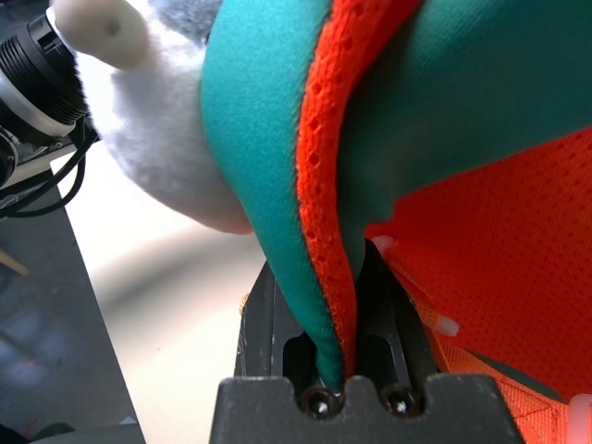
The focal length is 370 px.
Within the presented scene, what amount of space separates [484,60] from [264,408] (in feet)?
0.233

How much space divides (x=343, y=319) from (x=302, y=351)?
0.040ft

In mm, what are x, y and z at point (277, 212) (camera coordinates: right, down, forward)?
(-3, -2, 72)

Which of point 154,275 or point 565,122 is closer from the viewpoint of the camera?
point 565,122

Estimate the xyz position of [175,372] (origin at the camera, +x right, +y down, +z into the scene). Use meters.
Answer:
(-0.083, 0.109, 0.263)

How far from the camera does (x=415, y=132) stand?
73 millimetres

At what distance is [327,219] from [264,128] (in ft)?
0.069

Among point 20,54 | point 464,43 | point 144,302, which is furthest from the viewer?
point 144,302

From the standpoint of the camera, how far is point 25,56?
22.9 cm

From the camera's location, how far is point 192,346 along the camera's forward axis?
278 millimetres

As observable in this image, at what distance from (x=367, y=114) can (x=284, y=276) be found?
0.037 m

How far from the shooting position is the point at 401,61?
6.3 cm

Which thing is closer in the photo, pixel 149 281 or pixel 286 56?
pixel 286 56

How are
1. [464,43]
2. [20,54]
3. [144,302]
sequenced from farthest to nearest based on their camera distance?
[144,302]
[20,54]
[464,43]

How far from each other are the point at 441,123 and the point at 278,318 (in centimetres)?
5.4

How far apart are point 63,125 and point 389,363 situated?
276 mm

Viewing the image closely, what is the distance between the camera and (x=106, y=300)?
1.118 feet

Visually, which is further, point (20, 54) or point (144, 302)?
point (144, 302)

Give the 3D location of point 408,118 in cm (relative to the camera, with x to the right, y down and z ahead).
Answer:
(2.3, -2.0, 7.0)

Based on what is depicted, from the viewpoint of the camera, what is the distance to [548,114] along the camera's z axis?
0.071 m

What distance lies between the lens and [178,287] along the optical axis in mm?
334

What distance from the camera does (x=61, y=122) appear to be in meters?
0.255

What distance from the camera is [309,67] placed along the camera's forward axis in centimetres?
6.1
